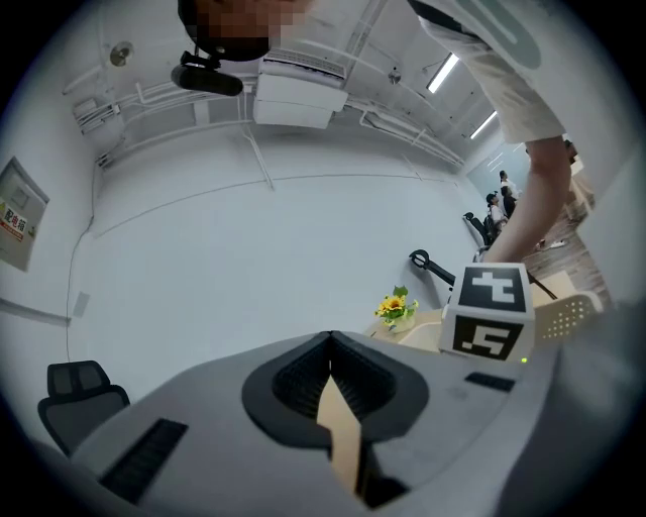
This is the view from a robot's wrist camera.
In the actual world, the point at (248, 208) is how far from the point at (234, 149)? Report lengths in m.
0.795 m
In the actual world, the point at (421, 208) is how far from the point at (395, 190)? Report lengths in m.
0.440 m
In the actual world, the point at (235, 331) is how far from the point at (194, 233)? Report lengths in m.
0.684 m
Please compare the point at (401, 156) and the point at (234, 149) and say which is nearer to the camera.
the point at (234, 149)
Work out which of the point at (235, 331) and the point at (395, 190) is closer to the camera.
the point at (235, 331)
